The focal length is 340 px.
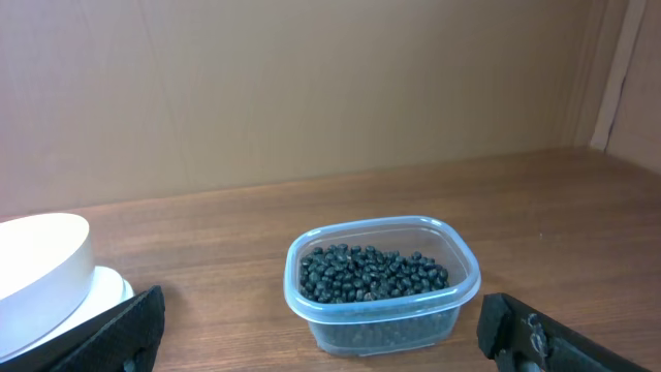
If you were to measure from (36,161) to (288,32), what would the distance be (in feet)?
1.678

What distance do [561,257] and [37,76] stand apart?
797 millimetres

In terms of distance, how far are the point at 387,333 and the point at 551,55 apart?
1.934 ft

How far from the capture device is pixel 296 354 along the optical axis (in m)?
0.296

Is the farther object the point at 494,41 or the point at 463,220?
the point at 494,41

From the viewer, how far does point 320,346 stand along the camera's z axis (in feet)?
0.973

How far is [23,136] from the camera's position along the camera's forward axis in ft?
1.908

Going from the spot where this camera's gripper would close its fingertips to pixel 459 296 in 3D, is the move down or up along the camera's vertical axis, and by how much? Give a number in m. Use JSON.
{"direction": "down", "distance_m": 0.046}

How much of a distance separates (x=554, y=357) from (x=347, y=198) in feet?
1.590

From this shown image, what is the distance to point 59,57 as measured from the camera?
53.2 cm

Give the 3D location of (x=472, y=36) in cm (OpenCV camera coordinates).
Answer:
(24.7, -25.3, 56.6)

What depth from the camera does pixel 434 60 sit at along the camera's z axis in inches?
22.74

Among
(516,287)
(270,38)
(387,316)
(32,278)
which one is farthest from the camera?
(270,38)

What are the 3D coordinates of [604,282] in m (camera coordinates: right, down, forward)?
(0.277, 0.097, 0.331)

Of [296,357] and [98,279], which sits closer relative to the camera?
[296,357]

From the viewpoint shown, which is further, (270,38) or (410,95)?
(410,95)

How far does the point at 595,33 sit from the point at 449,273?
565mm

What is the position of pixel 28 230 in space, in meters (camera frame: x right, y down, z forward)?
(-0.330, 0.050, 0.366)

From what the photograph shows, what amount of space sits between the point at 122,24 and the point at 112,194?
309 mm

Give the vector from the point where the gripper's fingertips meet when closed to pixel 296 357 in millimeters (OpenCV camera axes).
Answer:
(-27, 117, 200)

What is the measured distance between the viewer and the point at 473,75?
0.594 meters

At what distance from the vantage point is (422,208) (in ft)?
1.638

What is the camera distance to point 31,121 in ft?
1.876

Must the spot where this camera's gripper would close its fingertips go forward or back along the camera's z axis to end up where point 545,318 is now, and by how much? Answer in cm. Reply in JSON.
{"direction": "back", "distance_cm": 2.0}

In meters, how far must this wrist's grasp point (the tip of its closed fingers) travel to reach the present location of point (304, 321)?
0.255

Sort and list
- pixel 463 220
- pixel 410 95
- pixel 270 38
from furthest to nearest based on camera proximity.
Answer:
1. pixel 410 95
2. pixel 270 38
3. pixel 463 220

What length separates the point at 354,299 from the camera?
272 millimetres
